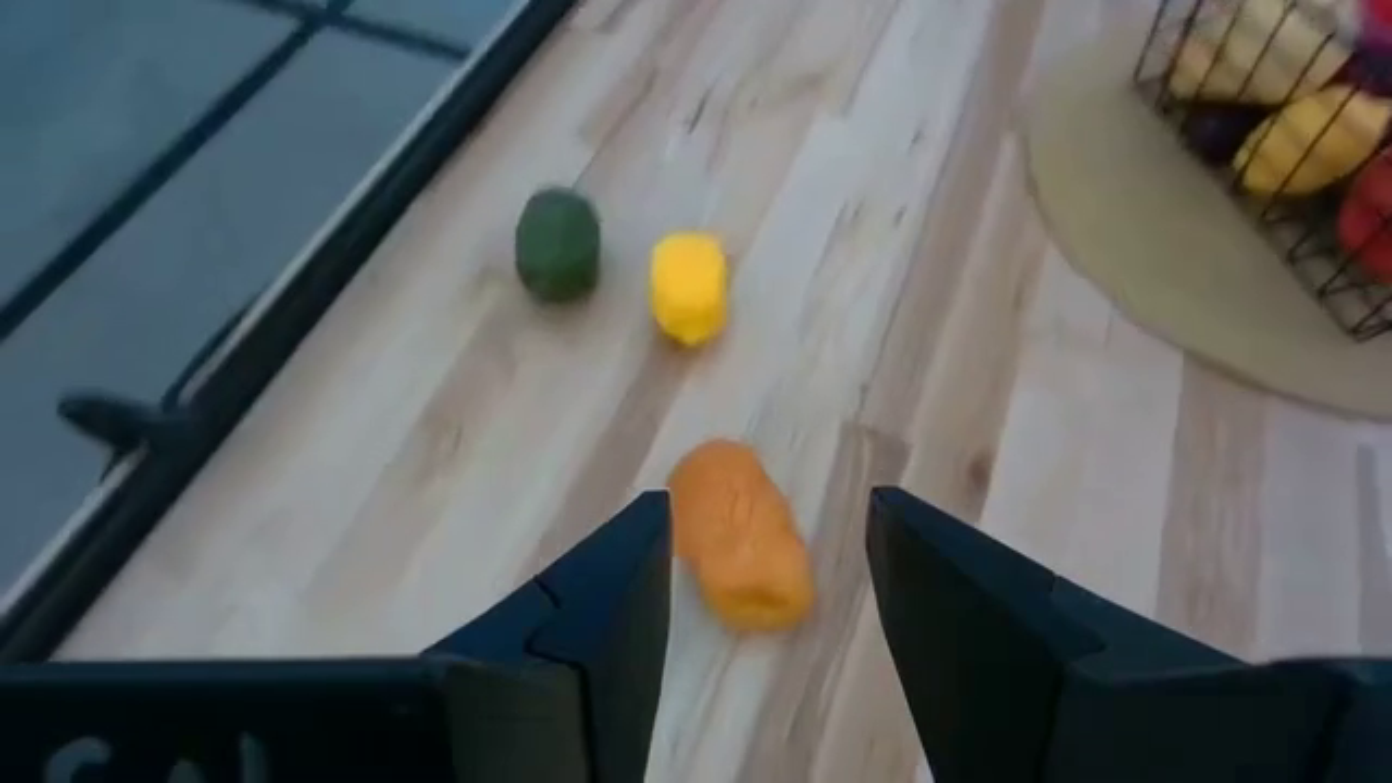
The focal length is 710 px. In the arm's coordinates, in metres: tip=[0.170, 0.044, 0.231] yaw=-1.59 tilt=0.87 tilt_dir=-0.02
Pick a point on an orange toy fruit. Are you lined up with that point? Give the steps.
Orange toy fruit: at (742, 551)
Where the gripper would land if lowered straight down: (729, 709)
Gap right in the picture ≈ 0.006 m
Gap up in the picture ≈ 0.058 m
Picture right, in the arm's axes = (cos(yaw), sin(yaw)) = (cos(-1.59), sin(-1.59)) = (-0.019, -1.000)
Picture up, in the arm's axes = (-sin(yaw), cos(yaw)) = (1.000, -0.019)
Move = gap right · picture right + gap up · picture up = 0.006 · (-0.019, -1.000) + 0.058 · (1.000, -0.019) = (0.058, -0.007) m
New position = tip + move = (0.170, 0.044) + (0.058, -0.007) = (0.228, 0.037) m
Distance to move = √(0.058² + (-0.007)²) = 0.058 m
Lined up (within 0.02 m)? 0.058 ≥ 0.02, so no
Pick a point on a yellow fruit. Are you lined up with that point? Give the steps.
Yellow fruit: at (688, 257)
Where the gripper would land if lowered straight down: (729, 709)
Gap right in the picture ≈ -0.019 m
Gap up in the picture ≈ 0.229 m
Picture right, in the arm's axes = (cos(yaw), sin(yaw)) = (cos(-1.59), sin(-1.59)) = (-0.019, -1.000)
Picture up, in the arm's axes = (-sin(yaw), cos(yaw)) = (1.000, -0.019)
Move = gap right · picture right + gap up · picture up = -0.019 · (-0.019, -1.000) + 0.229 · (1.000, -0.019) = (0.229, 0.015) m
New position = tip + move = (0.170, 0.044) + (0.229, 0.015) = (0.399, 0.059) m
Distance to move = √(0.229² + 0.015²) = 0.229 m
Lined up (within 0.02 m)? 0.229 ≥ 0.02, so no
